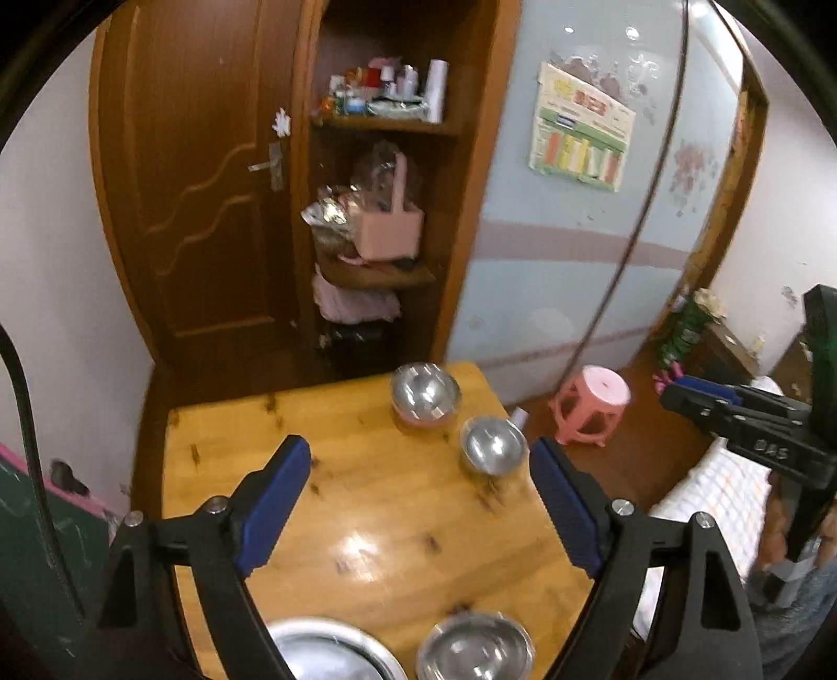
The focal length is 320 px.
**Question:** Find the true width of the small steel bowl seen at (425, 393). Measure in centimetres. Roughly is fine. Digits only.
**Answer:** 12

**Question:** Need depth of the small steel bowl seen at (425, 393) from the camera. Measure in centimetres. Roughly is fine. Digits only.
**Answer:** 59

